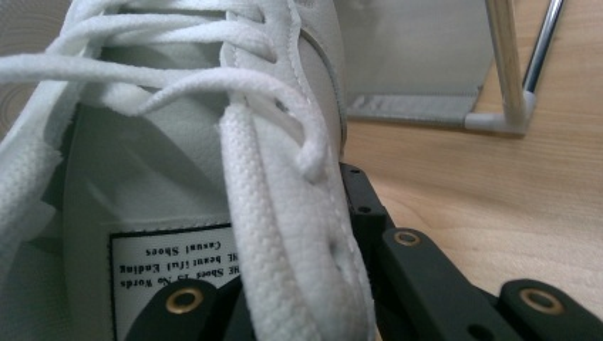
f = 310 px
range to the tongue label located at x=177, y=256 (inches): 3.8
estimated depth of point x=123, y=36 (inches): 3.2
farther of point x=387, y=157 and point x=54, y=110: point x=387, y=157
point x=115, y=260 or point x=565, y=19 in front: point x=115, y=260
